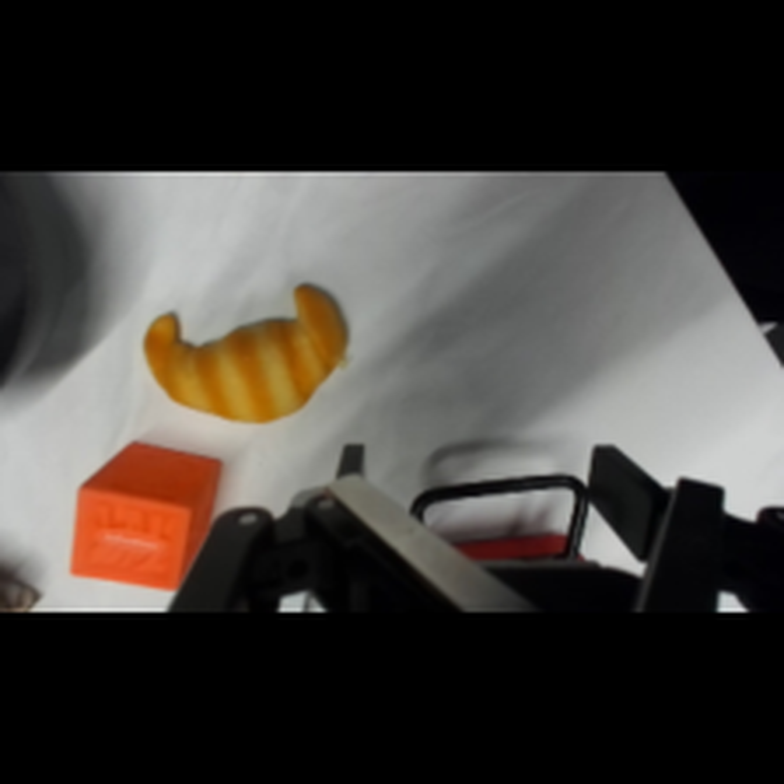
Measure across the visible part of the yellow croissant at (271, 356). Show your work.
Real span ≈ 10.6 cm
Edge pixels: (154, 381), (346, 341)
Span in the image = √((346 - 154)² + (381 - 341)²) = 196 px
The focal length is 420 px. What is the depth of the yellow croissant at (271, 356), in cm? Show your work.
Distance from the camera = focal length · real span / span in the image = 420 · 10.6 / 196 = 22.7 cm
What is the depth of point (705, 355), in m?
0.266
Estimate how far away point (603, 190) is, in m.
0.229
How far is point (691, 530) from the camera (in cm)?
8.7
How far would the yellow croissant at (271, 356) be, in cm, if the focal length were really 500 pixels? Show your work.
Distance from the camera = focal length · real span / span in the image = 500 · 10.6 / 196 = 27.0 cm
